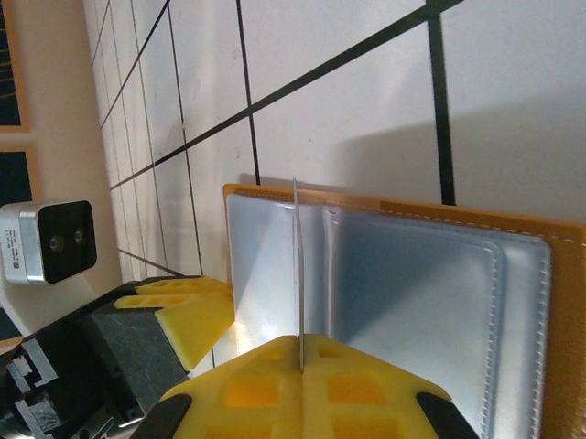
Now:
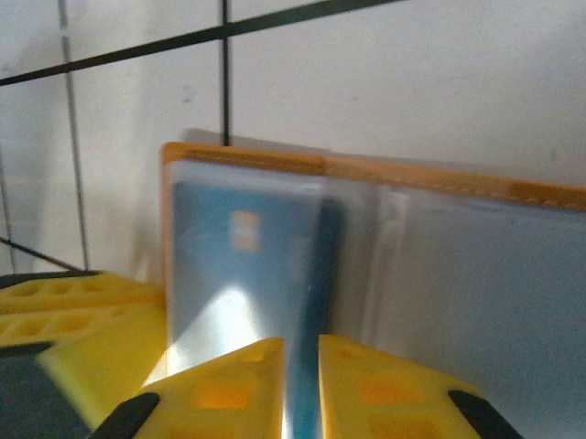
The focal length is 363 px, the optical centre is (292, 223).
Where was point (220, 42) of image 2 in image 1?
[248, 118]
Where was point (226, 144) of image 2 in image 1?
[258, 182]
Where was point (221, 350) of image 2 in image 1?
[258, 323]
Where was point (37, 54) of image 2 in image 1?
[172, 141]
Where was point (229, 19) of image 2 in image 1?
[251, 103]
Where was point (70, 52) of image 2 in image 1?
[186, 137]
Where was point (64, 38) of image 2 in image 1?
[183, 129]
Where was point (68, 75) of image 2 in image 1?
[186, 151]
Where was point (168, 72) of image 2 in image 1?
[228, 141]
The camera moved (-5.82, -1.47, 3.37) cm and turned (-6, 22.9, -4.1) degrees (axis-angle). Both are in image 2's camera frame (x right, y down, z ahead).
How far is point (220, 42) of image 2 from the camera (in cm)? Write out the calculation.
Same point in image 1: (248, 118)
Lens distortion: small
Corrected for the turn = (248, 118) rotated by (6, -22.9, 4.1) degrees = (90, 47)
Disparity in x = 90 - 220 = -130 px
Pixels from centre = 90 - 292 = -202 px
Depth = (focal length * move right - pixels from centre * move ahead) / disparity = (363 * (-5.82) - (-202) * 3.37) / (-130) = (-2112.66 - (-680.74)) / (-130) = -1431.92 / (-130) = 11.0 cm
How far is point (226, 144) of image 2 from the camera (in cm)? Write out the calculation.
Same point in image 1: (258, 182)
Lens distortion: small
Corrected for the turn = (258, 182) rotated by (6, -22.9, 4.1) degrees = (100, 126)
Disparity in x = 100 - 226 = -126 px
Pixels from centre = 100 - 292 = -192 px
Depth = (focal length * move right - pixels from centre * move ahead) / disparity = (363 * (-5.82) - (-192) * 3.37) / (-126) = (-2112.66 - (-647.04)) / (-126) = -1465.62 / (-126) = 11.6 cm
